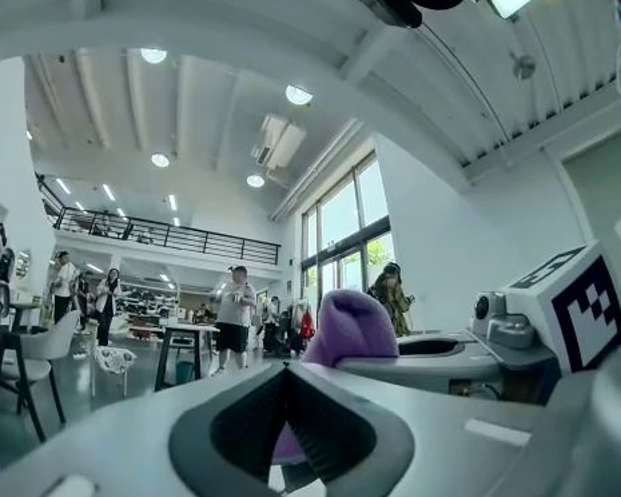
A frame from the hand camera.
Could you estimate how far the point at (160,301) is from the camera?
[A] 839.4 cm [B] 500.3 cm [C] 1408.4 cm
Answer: B
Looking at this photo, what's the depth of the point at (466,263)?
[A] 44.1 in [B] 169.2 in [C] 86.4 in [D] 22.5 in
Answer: C
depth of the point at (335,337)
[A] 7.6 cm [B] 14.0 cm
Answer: B
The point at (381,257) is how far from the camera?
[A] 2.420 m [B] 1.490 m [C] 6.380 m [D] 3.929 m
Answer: D
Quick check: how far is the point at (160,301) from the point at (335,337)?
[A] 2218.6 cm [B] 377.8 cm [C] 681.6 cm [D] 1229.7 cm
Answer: C
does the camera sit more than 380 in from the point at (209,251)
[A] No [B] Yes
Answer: A
